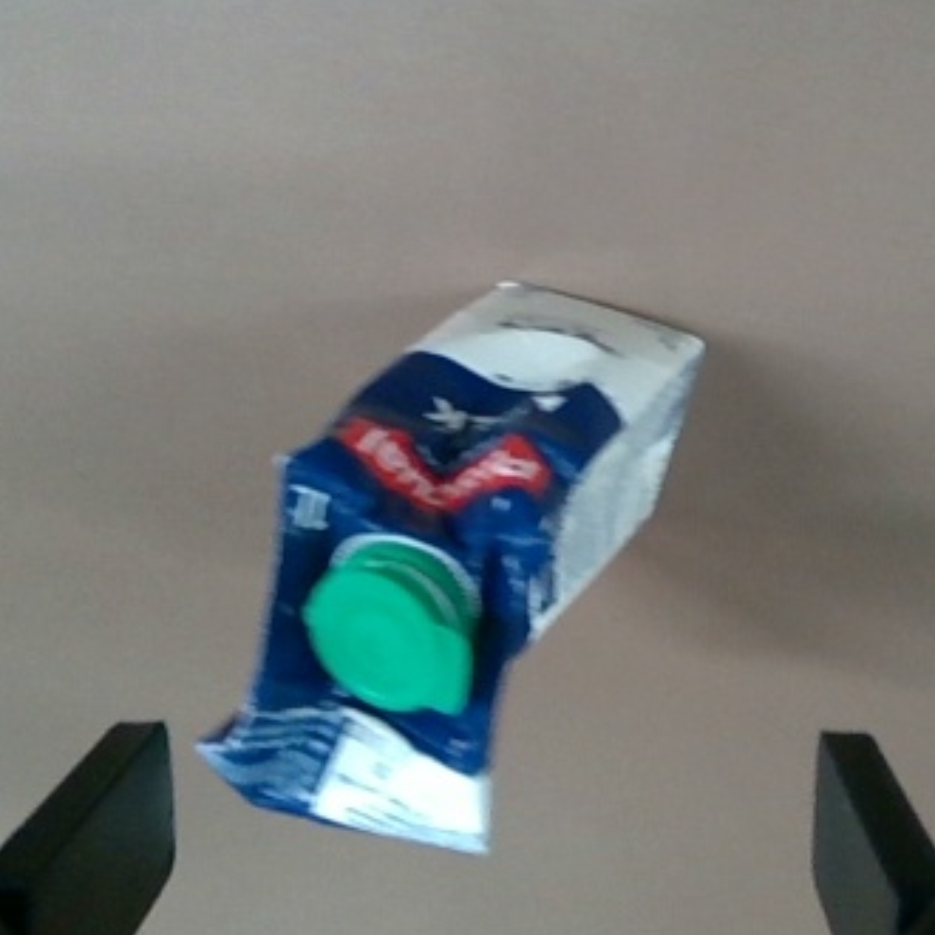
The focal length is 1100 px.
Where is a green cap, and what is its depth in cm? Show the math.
Position in the image: (389, 616)
Endpoints: (382, 706), (397, 542)
Apparent size = √((397 - 382)² + (706 - 542)²) = 165 px
Physical size ≈ 3.1 cm
Distance from the camera = focal length × physical size / apparent size = 1100 × 3.1 / 165 = 20.7 cm
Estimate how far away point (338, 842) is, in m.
0.464
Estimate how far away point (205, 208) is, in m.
0.410
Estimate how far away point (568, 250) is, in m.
0.376
